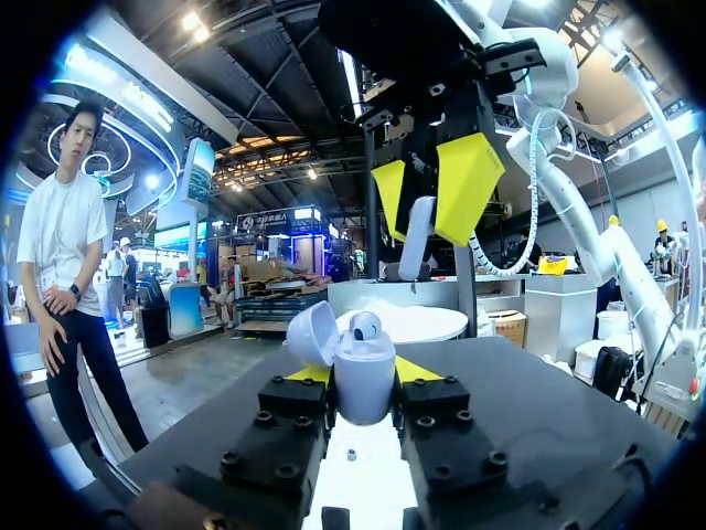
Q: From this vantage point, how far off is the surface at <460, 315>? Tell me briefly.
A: About 3.4 ft.
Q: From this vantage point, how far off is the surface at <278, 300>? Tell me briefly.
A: About 9.3 ft.
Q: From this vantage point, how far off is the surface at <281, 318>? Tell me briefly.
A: About 9.3 ft.
